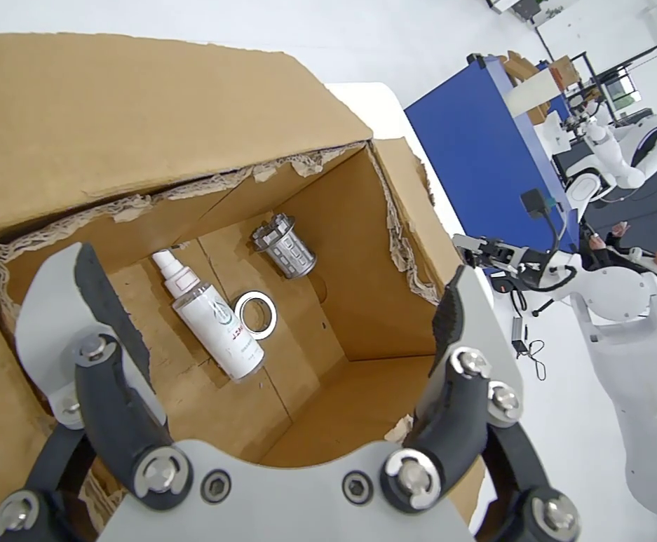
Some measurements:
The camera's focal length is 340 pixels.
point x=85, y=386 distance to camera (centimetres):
7
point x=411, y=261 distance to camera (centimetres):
33
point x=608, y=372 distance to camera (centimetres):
51
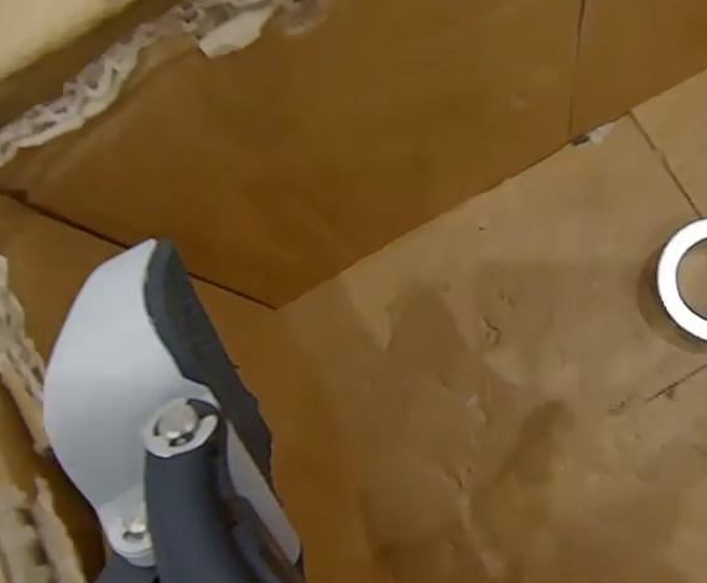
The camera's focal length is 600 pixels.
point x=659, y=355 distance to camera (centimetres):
22
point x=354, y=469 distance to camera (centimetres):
24
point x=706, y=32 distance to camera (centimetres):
21
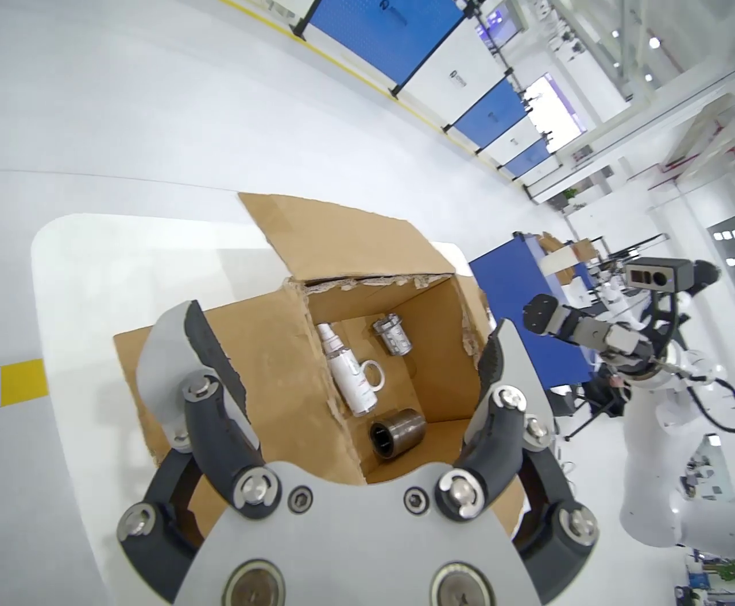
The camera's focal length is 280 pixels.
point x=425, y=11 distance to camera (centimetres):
254
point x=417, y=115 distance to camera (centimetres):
373
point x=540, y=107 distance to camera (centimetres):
472
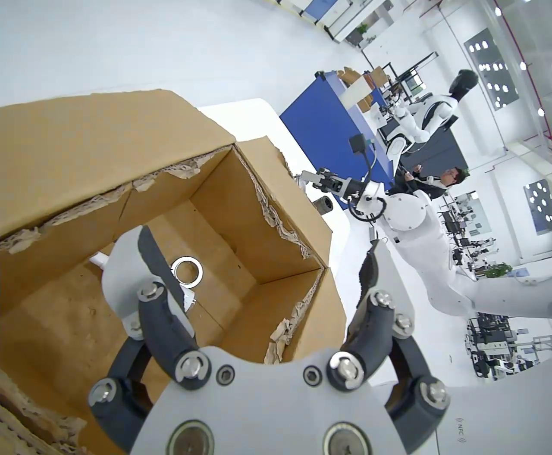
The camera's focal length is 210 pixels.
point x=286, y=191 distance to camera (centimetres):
34
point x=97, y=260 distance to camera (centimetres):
24
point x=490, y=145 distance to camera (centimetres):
469
